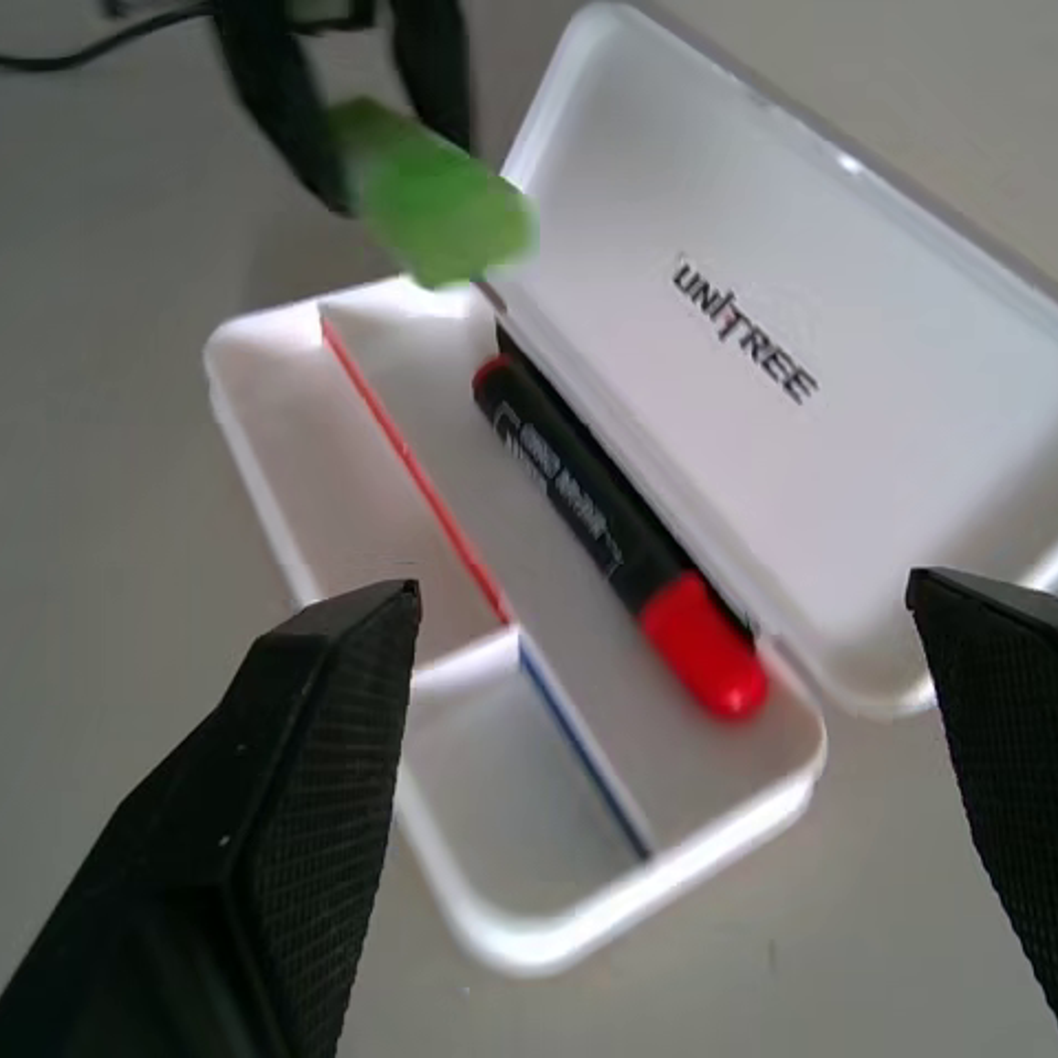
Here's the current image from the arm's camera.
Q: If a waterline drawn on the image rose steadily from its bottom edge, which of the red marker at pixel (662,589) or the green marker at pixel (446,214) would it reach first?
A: The red marker
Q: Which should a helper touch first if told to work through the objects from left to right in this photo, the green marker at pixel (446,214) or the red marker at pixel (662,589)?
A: The green marker
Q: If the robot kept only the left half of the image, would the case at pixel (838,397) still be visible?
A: No
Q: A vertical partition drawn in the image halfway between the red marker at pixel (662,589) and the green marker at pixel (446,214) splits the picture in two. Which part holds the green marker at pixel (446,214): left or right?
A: Left
